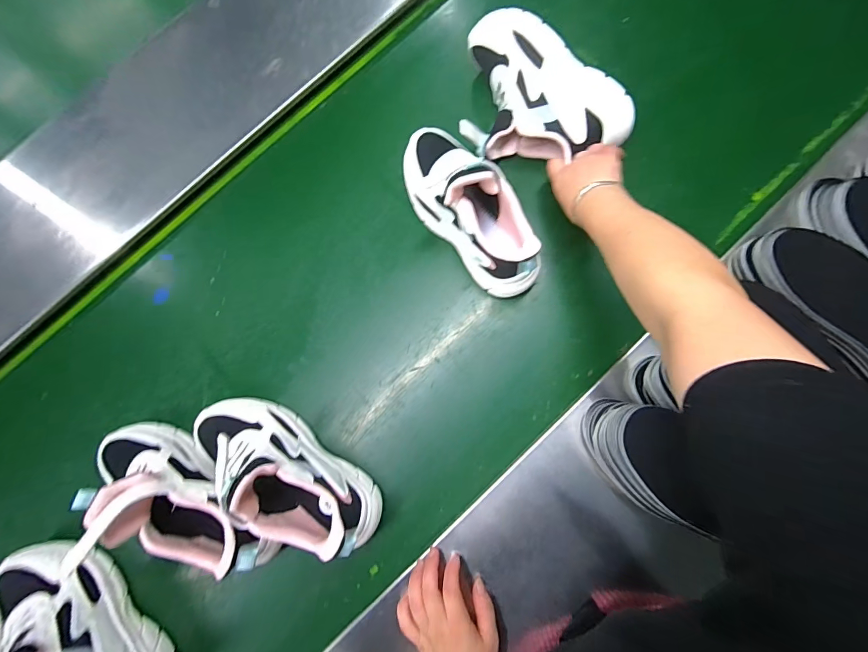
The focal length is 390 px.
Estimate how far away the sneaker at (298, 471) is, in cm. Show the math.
Edge pixels: (201, 411), (361, 547)
Physical size across the view ≈ 22.9 cm
Size in the image = √((361 − 201)² + (547 − 411)²) = 210 px
Distance from the camera = focal length × physical size / size in the image = 390 × 22.9 / 210 = 42.5 cm
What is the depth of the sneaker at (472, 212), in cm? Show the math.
Edge pixels: (409, 138), (536, 279)
Physical size across the view ≈ 22.7 cm
Size in the image = √((536 − 409)² + (279 − 138)²) = 190 px
Distance from the camera = focal length × physical size / size in the image = 390 × 22.7 / 190 = 46.6 cm
